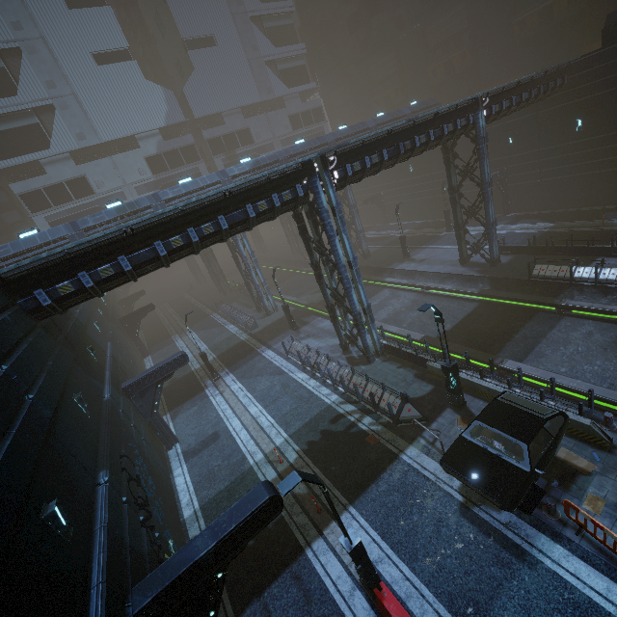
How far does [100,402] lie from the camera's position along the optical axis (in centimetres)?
1286

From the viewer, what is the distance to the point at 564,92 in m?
26.0

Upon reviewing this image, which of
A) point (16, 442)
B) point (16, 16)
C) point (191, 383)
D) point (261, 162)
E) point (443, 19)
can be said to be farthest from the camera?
point (443, 19)

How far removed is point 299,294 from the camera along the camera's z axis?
37.5 meters

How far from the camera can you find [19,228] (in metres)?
50.6

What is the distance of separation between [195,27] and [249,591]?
63.1 metres

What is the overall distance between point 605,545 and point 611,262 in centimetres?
1864

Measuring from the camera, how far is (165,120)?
4525 cm

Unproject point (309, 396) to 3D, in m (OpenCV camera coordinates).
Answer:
(0.09, 5.23, 18.30)

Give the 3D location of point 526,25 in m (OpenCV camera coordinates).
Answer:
(25.46, -32.99, 35.97)

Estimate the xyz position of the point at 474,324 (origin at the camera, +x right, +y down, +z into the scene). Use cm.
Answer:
(1119, 107, 2077)

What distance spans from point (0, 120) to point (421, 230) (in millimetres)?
53063

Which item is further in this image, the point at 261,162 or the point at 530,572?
the point at 261,162

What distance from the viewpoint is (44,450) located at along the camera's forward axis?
725cm

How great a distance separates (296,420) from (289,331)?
36.0 ft

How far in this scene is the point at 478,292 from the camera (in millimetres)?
22703

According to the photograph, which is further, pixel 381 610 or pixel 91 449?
pixel 91 449

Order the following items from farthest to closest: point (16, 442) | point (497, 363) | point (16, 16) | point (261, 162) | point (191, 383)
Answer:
point (16, 16) → point (261, 162) → point (191, 383) → point (497, 363) → point (16, 442)

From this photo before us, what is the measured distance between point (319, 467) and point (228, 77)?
57171 mm

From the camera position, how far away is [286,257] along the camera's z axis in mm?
52094

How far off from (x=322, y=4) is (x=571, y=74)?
48891mm

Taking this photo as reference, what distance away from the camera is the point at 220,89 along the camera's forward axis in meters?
48.2

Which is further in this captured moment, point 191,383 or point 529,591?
point 191,383
